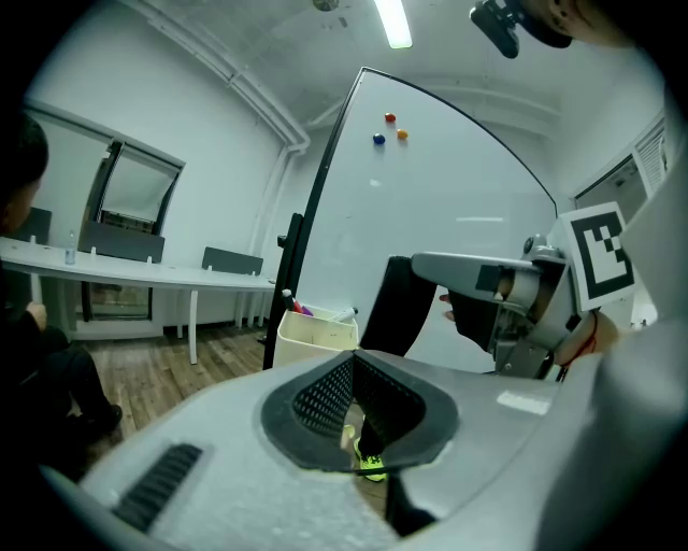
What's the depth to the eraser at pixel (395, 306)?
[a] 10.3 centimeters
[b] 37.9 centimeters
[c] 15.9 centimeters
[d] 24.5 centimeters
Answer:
c
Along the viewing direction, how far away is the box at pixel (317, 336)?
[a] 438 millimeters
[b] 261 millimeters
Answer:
b
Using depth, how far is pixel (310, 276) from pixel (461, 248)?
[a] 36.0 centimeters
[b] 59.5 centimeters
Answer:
a
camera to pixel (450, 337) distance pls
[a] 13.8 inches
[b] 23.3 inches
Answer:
a
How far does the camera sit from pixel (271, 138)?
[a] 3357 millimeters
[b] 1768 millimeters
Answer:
b
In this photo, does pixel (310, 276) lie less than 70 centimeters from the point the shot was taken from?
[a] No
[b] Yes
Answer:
b
